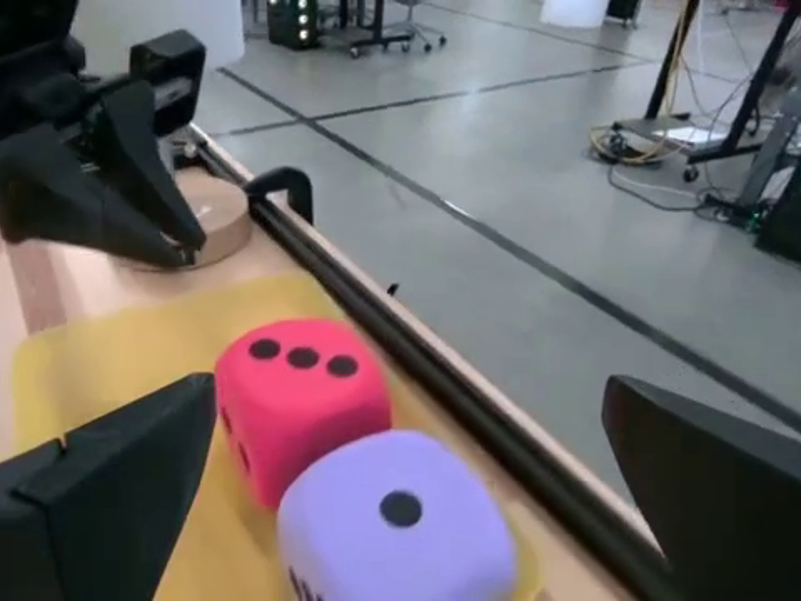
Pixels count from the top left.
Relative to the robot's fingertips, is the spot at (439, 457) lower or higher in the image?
lower

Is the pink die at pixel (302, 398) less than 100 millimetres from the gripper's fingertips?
no

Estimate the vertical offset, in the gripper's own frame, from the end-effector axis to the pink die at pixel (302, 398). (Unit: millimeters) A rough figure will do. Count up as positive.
-81

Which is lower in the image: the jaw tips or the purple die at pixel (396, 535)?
the purple die at pixel (396, 535)

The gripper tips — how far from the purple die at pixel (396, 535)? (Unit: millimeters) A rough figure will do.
127

